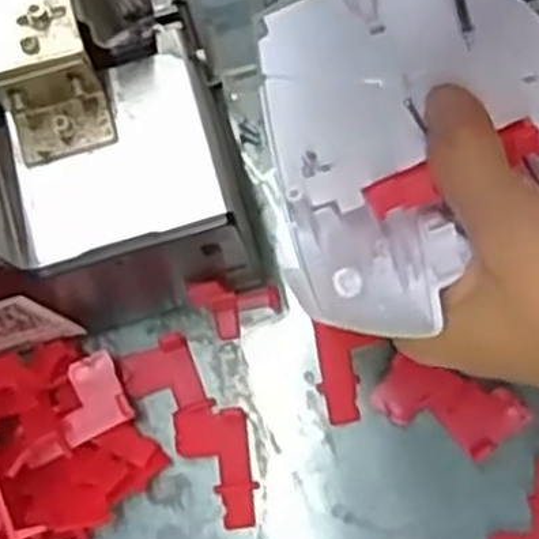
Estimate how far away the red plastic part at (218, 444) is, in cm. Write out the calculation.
Edges: (206, 399), (228, 530)
Physical size ≈ 4.2 cm
Size in pixels = √((228 - 206)² + (530 - 399)²) = 133 px
Focal length ≈ 970 px
Distance from the camera = focal length · physical size / size in pixels = 970 · 4.2 / 133 = 30.6 cm
